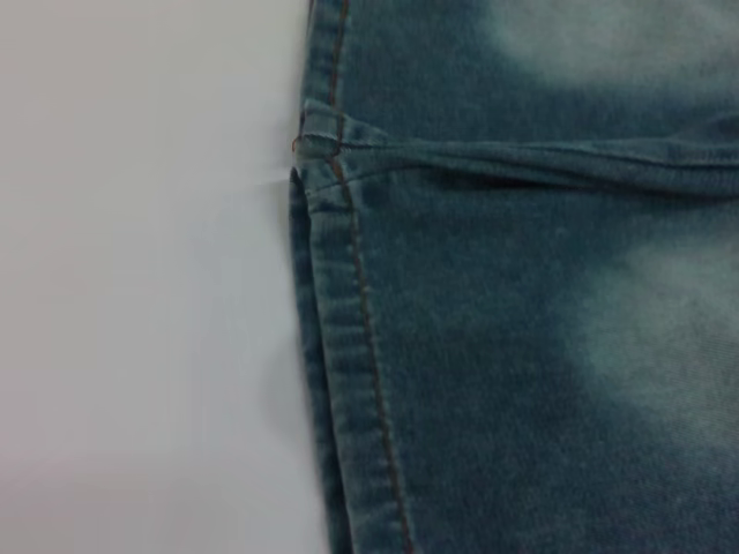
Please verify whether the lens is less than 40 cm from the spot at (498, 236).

Yes

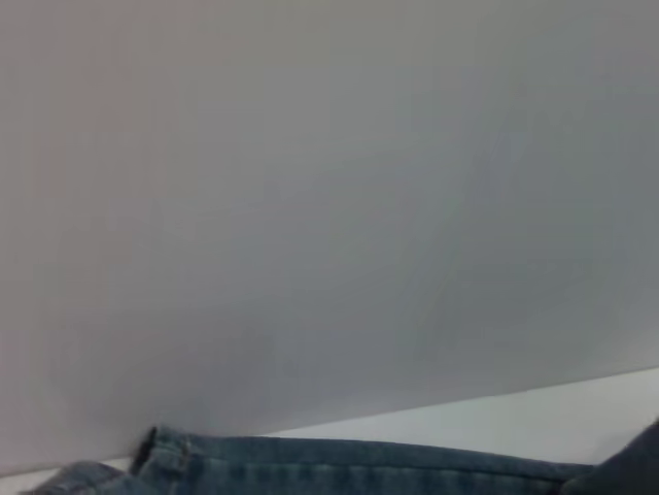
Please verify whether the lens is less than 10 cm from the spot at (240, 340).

No

